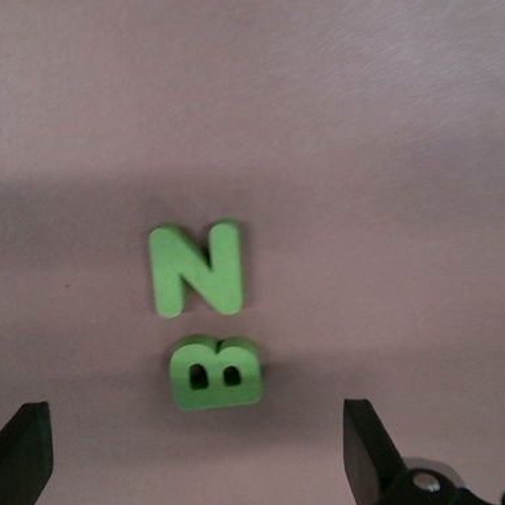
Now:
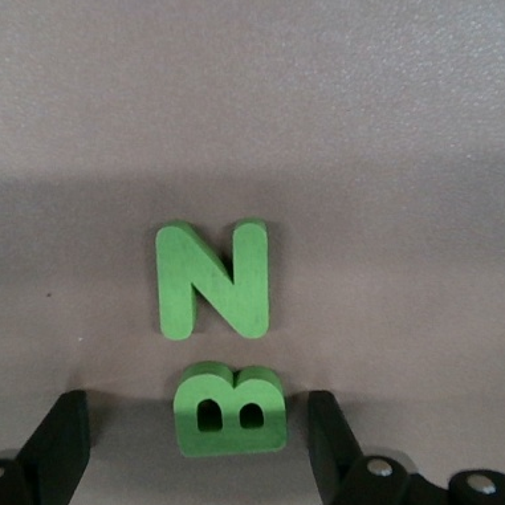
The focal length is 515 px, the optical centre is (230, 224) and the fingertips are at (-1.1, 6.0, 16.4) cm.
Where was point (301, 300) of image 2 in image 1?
[269, 282]
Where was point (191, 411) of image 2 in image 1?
[183, 374]
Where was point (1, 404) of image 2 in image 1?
[34, 374]
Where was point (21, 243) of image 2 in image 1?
[44, 244]
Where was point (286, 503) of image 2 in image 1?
[265, 443]
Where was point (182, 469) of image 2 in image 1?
[179, 420]
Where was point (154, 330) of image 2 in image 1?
[151, 311]
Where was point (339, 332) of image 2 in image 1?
[303, 306]
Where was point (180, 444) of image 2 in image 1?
[176, 400]
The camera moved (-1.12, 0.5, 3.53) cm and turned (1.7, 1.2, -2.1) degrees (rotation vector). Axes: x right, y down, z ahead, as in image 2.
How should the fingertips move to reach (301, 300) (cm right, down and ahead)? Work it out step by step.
In image 1: (269, 282)
Lens distortion: small
Without the rotation = (269, 282) rotated by (-1.7, -1.2, 2.1) degrees = (256, 299)
Shift in x = 256 - 301 = -45 px
Pixels from centre = 256 - 230 = 26 px
Depth = (focal length * move right - pixels from centre * move ahead) / shift = (515 * (-1.12) - 26 * 3.53) / (-45) = (-576.8 - 91.78) / (-45) = -668.58 / (-45) = 14.9 cm
Right of the camera = (x - centre x) * depth / focal length = (301 - 230) * 14.9 / 515 = 2.1 cm
Down from the camera = (y - centre y) * depth / focal length = (300 - 224) * 14.9 / 515 = 2.2 cm
Offset = (right, down, depth) - fingertips = (2.1, 2.2, 14.9) - (-1.1, 6.0, 16.4) = (3.2, -3.8, -1.5) cm
Would the fingertips close on that exact spot? no
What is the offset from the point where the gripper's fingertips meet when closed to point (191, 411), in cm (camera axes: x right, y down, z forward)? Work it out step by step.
In image 1: (183, 374)
Lens distortion: small
Without the rotation = (183, 374) rotated by (-1.7, -1.2, 2.1) degrees = (166, 389)
Shift in x = 166 - 191 = -25 px
Pixels from centre = 166 - 230 = -64 px
Depth = (focal length * move right - pixels from centre * move ahead) / shift = (515 * (-1.12) - (-64) * 3.53) / (-25) = (-576.8 - (-225.92)) / (-25) = -350.88 / (-25) = 14.0 cm
Right of the camera = (x - centre x) * depth / focal length = (191 - 230) * 14.0 / 515 = -1.1 cm
Down from the camera = (y - centre y) * depth / focal length = (411 - 224) * 14.0 / 515 = 5.1 cm
Offset = (right, down, depth) - fingertips = (-1.1, 5.1, 14.0) - (-1.1, 6.0, 16.4) = (0.0, -0.9, -2.4) cm
Would the fingertips close on that exact spot? maybe
